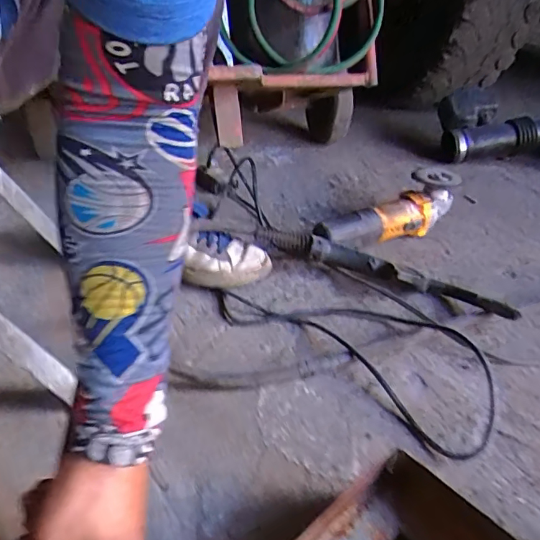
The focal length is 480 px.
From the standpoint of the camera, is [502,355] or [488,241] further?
[488,241]

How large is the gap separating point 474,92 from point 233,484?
1174 mm

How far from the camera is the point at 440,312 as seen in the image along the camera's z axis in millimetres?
690

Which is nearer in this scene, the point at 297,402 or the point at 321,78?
the point at 297,402

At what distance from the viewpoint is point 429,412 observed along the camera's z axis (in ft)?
1.759

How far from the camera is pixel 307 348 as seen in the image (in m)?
0.602

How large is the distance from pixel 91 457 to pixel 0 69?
1.207 feet

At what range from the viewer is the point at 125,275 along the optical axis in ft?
0.989

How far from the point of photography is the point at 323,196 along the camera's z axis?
0.982 meters

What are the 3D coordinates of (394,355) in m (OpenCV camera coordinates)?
(0.156, 0.107, 0.604)

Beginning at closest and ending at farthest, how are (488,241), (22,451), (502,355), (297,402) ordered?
(22,451) → (297,402) → (502,355) → (488,241)

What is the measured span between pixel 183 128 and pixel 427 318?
441mm

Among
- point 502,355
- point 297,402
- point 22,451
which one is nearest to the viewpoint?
point 22,451

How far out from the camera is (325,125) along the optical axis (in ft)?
3.980

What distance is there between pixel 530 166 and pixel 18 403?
1.211 m

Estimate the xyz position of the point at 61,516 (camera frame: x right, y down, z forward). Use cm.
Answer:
(-12.4, 14.7, 28.7)

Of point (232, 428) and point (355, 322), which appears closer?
point (232, 428)

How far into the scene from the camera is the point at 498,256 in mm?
851

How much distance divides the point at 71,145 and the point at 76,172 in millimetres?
17

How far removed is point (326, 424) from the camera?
20.00 inches

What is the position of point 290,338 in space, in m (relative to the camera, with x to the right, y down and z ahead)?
(0.026, 0.089, 0.621)

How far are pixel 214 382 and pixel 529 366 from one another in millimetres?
391

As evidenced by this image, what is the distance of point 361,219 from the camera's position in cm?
79.2
